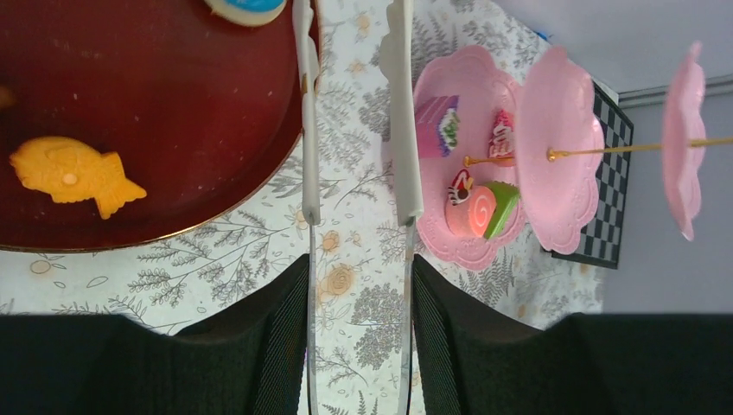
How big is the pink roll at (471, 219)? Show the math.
Physical span ≈ 4.7 cm
Edge pixels: (471, 194), (471, 236)
Span in the image = 236 − 194 = 42 px
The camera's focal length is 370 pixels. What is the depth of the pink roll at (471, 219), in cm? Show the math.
Distance = focal length × physical span / span in the image = 370 × 4.7 / 42 = 41.4 cm
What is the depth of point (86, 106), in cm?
22.3
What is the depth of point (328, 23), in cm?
32.8
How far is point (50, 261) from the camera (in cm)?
21.8
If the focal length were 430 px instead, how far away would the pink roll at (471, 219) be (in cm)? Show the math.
Distance = focal length × physical span / span in the image = 430 × 4.7 / 42 = 48.1 cm
